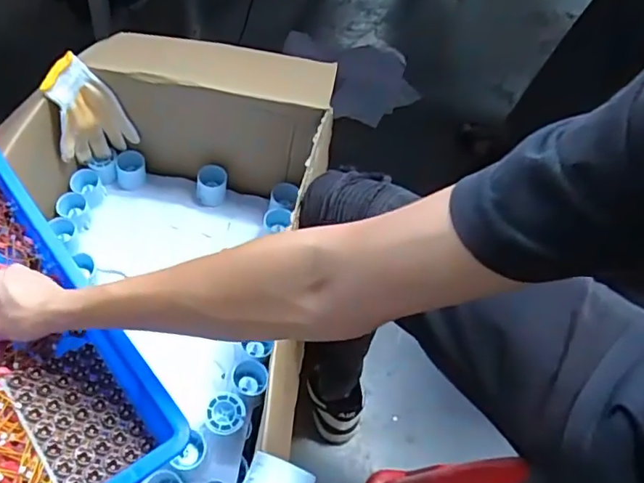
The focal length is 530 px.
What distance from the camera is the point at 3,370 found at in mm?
463

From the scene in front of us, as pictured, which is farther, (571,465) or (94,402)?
(94,402)

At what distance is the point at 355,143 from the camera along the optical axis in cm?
130.0

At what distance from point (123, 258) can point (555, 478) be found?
655 mm

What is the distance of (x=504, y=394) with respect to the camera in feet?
1.68

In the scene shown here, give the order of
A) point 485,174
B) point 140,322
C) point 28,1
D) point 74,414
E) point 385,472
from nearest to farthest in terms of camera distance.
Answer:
point 485,174
point 140,322
point 74,414
point 385,472
point 28,1

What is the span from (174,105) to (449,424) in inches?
29.01

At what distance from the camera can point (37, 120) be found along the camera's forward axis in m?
0.71

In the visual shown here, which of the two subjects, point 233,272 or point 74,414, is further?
point 74,414

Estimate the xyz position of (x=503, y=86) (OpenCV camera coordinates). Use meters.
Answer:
(0.456, -0.411, 1.533)

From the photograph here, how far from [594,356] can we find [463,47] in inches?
56.29

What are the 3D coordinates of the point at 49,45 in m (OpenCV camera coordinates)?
(-0.629, -0.455, 1.122)

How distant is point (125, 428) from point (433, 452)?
2.186 ft

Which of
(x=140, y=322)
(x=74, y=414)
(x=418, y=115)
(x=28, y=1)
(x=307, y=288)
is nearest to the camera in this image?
(x=307, y=288)

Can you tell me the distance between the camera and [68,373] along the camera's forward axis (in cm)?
48.9

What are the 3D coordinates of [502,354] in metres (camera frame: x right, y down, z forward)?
(0.154, 0.101, 0.527)

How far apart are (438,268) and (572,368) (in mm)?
227

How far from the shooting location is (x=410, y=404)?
1.03 meters

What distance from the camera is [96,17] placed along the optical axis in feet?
3.87

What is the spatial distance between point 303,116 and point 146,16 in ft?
2.45

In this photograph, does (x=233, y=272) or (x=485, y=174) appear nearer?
(x=485, y=174)

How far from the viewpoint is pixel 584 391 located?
0.47m

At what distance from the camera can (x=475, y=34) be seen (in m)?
1.74
